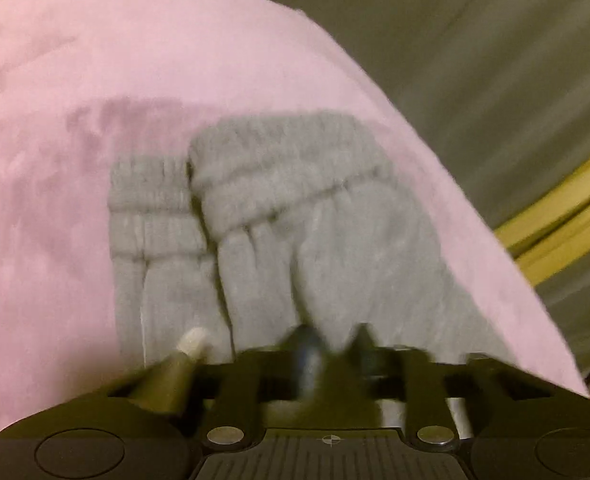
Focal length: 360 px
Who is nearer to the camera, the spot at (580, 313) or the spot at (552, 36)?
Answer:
spot at (552, 36)
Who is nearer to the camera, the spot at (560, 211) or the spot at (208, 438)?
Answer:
spot at (208, 438)
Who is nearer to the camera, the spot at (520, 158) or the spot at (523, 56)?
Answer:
spot at (523, 56)
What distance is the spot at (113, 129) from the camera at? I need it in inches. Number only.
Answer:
8.3
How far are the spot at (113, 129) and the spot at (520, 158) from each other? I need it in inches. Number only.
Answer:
40.3
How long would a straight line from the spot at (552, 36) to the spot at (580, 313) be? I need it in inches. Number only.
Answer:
34.7
